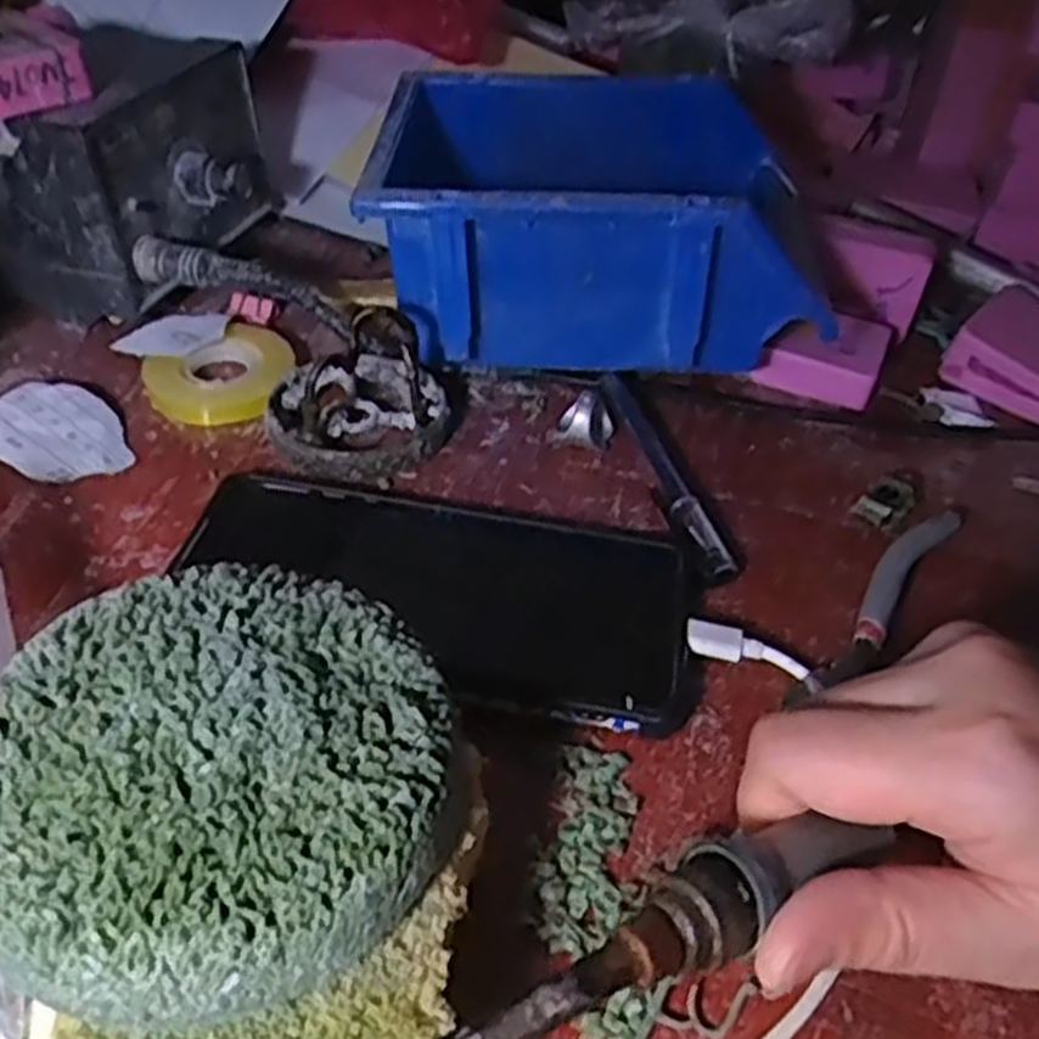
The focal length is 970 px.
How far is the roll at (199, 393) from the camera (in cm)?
38.7
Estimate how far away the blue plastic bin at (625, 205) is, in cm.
39.8
